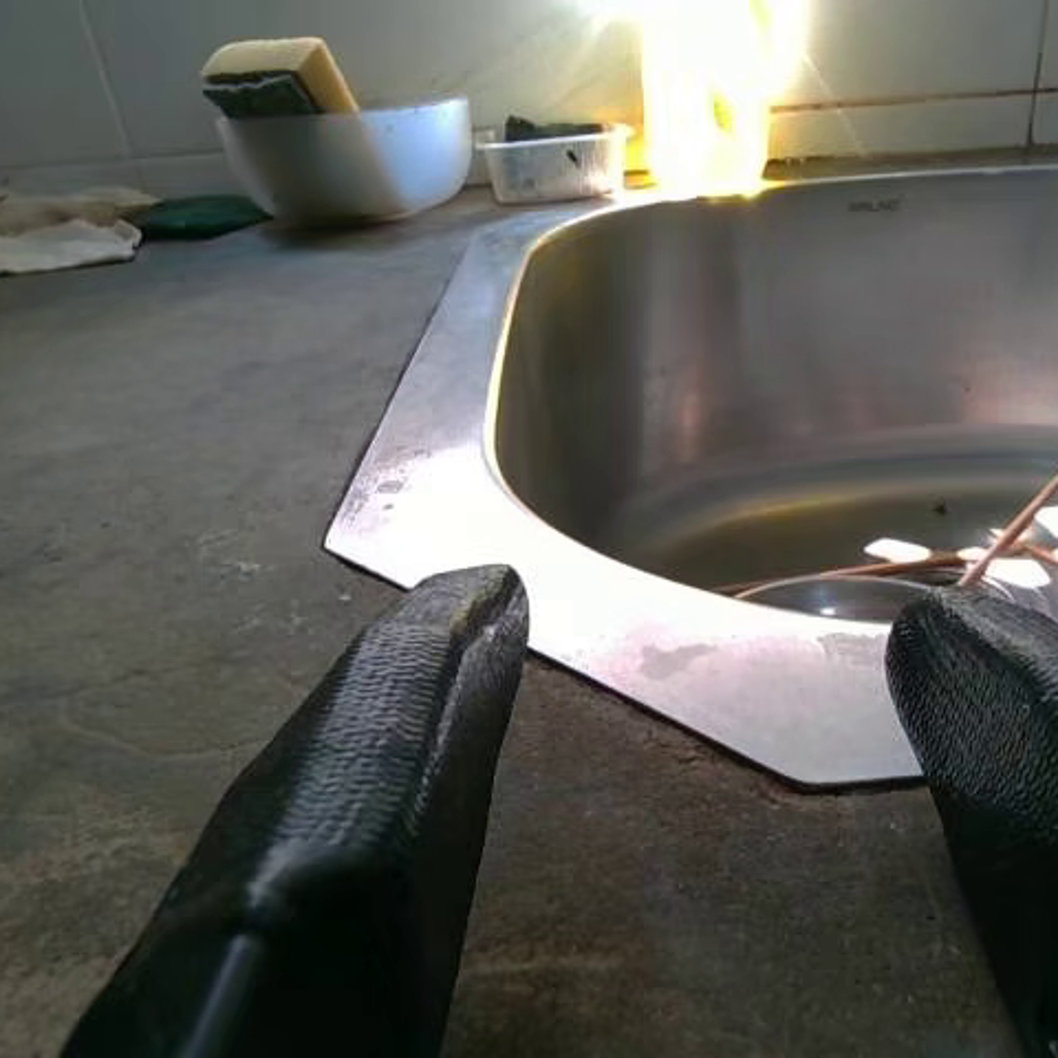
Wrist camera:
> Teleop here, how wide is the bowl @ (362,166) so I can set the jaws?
about 0.053 meters
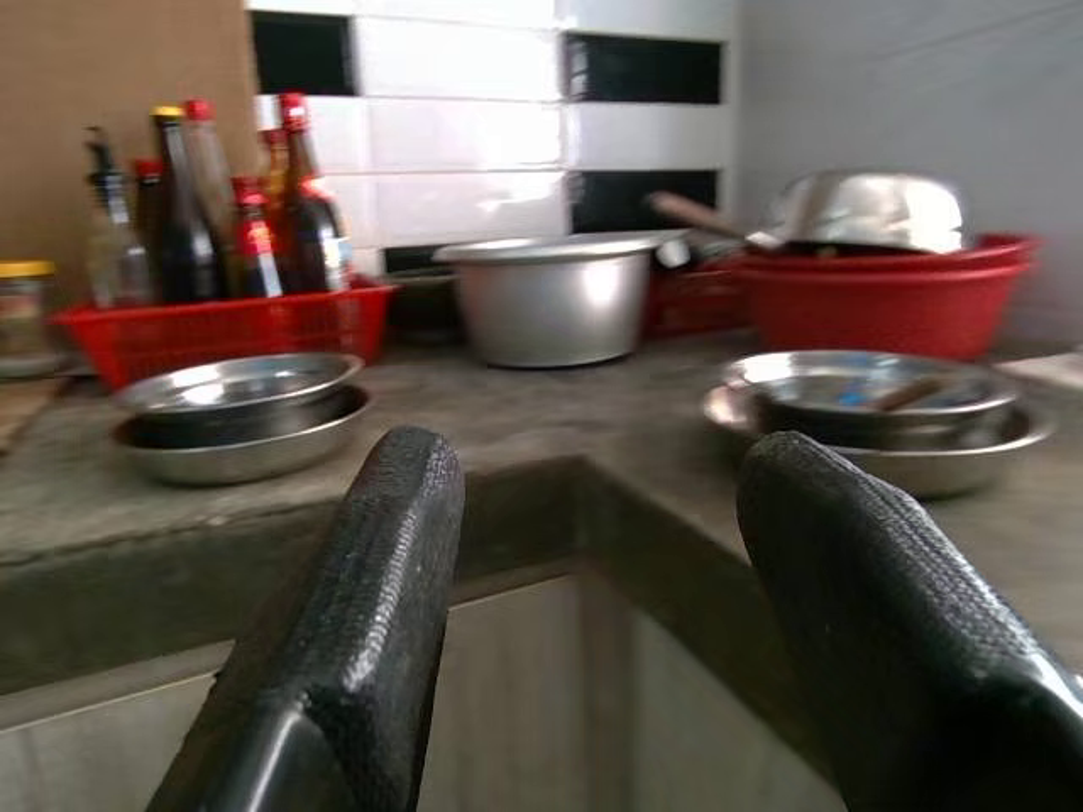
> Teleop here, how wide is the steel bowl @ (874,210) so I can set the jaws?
about 0.073 meters
